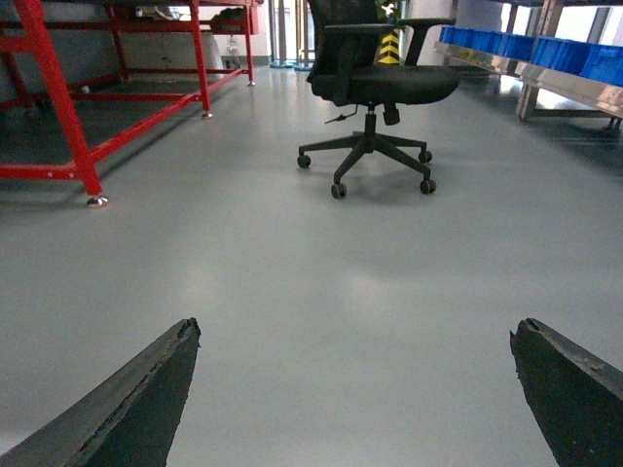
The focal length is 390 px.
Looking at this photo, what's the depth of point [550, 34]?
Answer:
Roughly 93.1 inches.
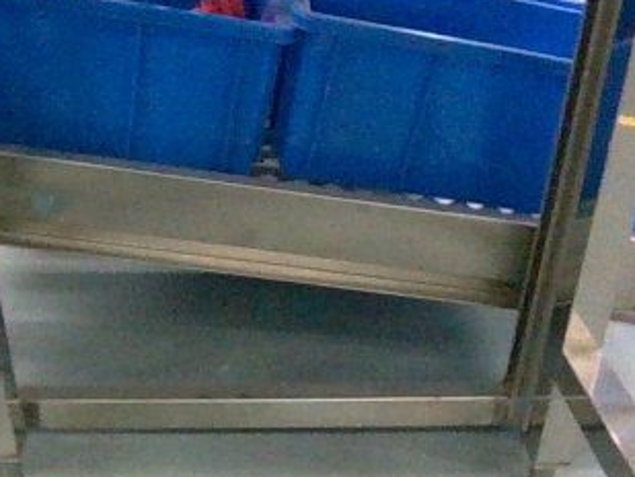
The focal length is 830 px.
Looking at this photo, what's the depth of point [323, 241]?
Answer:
Roughly 34.7 inches.
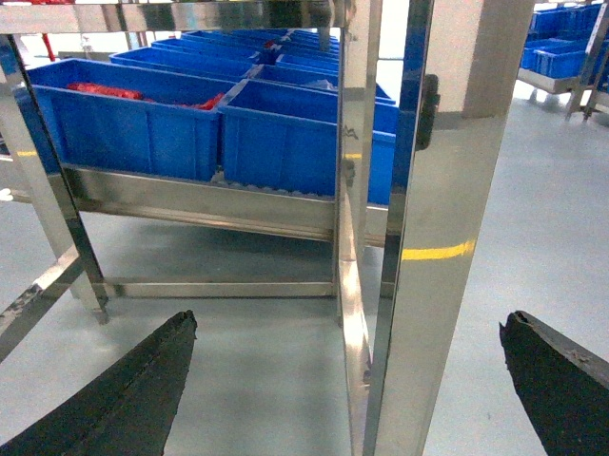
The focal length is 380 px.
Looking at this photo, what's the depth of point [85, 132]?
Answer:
Roughly 32.4 inches.
